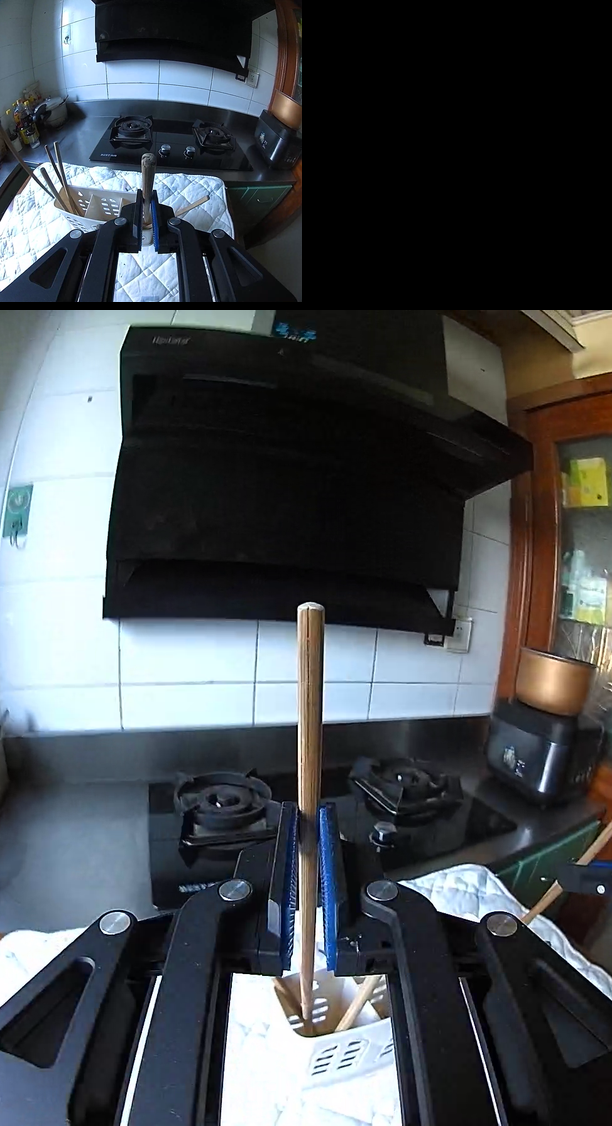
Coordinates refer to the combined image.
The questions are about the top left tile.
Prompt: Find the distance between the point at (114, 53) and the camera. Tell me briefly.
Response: Close to 25.6 inches.

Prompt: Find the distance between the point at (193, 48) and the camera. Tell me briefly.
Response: Close to 23.9 inches.

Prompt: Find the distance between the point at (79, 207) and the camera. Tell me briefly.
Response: Close to 10.9 inches.

